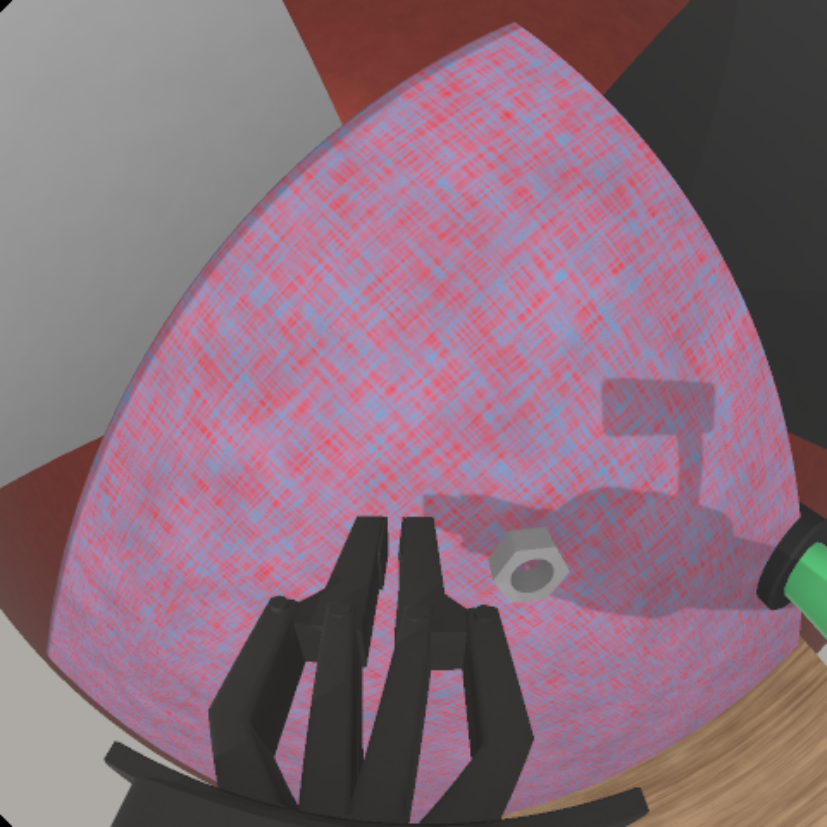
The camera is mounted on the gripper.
Does the point at column 273, row 490 lie on the left-hand or right-hand side of the gripper?
Answer:
Left.
State the lateral offset of the nut with respect to the gripper tips.
Answer:
Right by 2.5 inches.
Current distance from fingertips to the point at column 404, row 267?
Answer:
3.9 inches.
From the wrist camera view, how far is the point at column 669, row 336 from the fingertips?
Answer:
5.7 inches.
If I want the jaws centered on the nut vertically in the wrist view, how far up or down do I go?
Answer:
Down by 1.8 inches.
